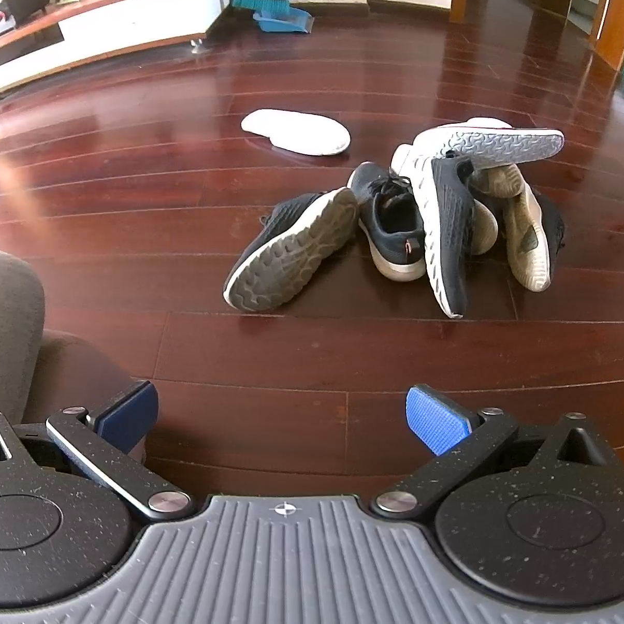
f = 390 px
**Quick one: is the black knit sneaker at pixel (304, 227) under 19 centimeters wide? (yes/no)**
yes

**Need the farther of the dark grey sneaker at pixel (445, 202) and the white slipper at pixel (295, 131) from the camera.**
the white slipper

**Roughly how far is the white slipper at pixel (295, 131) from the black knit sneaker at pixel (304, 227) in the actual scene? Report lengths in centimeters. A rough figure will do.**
approx. 34 centimeters

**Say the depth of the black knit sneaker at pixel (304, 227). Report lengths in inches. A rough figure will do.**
approx. 22 inches

